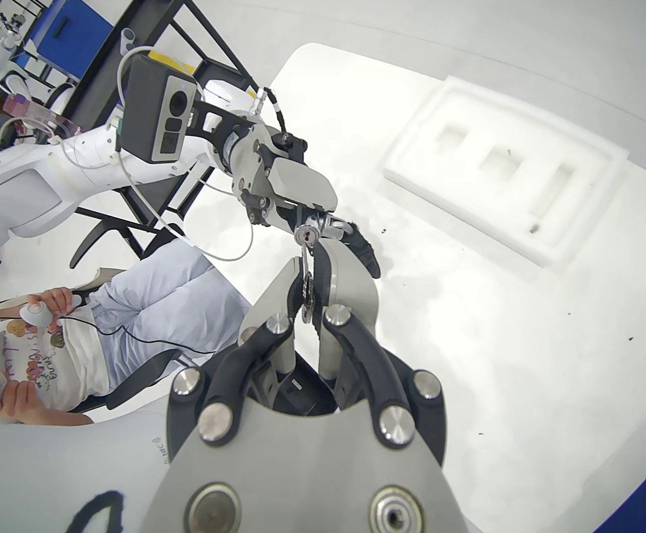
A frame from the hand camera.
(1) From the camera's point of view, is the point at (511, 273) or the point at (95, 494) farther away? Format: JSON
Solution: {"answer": "point at (511, 273)"}
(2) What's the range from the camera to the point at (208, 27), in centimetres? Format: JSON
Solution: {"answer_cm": 72.9}
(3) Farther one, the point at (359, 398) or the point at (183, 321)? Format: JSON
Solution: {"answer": "point at (183, 321)"}
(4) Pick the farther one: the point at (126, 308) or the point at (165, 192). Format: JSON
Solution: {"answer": "point at (165, 192)"}
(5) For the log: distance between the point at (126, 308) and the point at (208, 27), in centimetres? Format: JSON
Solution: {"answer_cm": 93.5}
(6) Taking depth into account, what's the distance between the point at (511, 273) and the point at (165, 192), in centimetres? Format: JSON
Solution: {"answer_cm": 119.5}
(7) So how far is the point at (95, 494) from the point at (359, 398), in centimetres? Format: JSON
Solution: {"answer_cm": 37.1}
